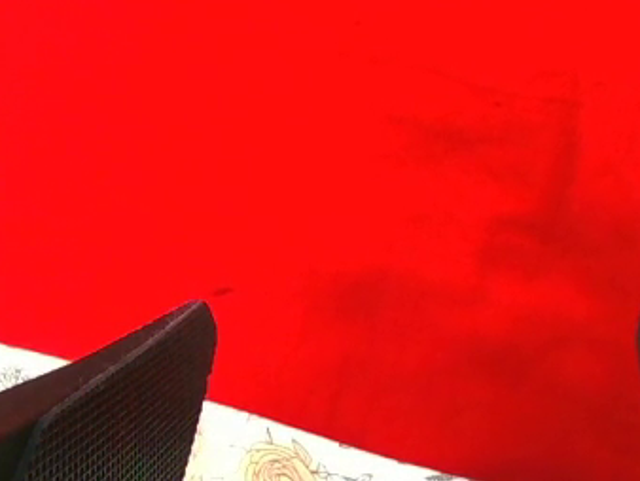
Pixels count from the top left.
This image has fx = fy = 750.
deeper object, point (353,387) vs point (35,347) ... point (35,347)
closest to lens, point (413,377) or point (31,180) ... point (413,377)
camera range to point (224,436) ... 24.6 cm
point (148,296) z-depth ... 24.7 cm
measured depth of point (269,71) ... 22.0 cm
point (148,296) to point (224,436) dist ... 5.1 cm
real distance point (35,347) to point (353,387) ... 11.2 cm
